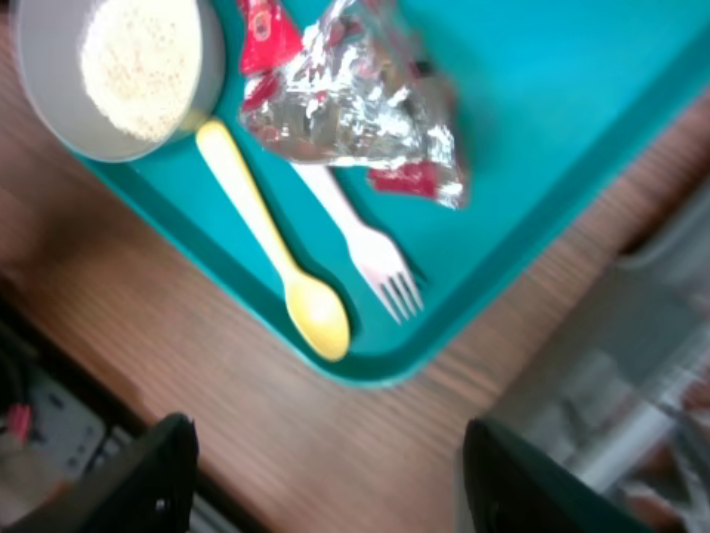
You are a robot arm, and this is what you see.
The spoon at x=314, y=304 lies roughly 8in from the fingertips.
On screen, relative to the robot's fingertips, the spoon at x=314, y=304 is higher.
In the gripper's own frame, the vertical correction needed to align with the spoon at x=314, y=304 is 3in down.
